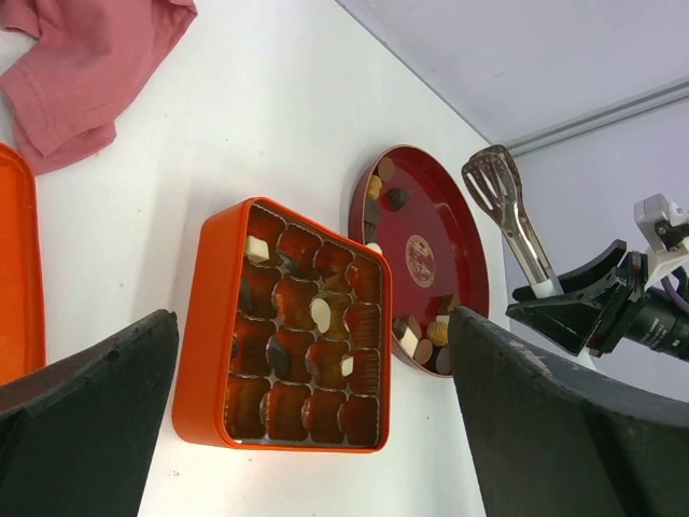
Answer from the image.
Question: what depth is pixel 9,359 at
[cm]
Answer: 25 cm

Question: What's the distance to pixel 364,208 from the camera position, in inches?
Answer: 21 in

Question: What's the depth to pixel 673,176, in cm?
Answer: 80 cm

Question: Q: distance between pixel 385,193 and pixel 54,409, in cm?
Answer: 54 cm

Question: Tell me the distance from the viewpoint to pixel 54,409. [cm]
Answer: 8 cm

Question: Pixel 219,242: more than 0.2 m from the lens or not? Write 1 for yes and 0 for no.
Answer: 1

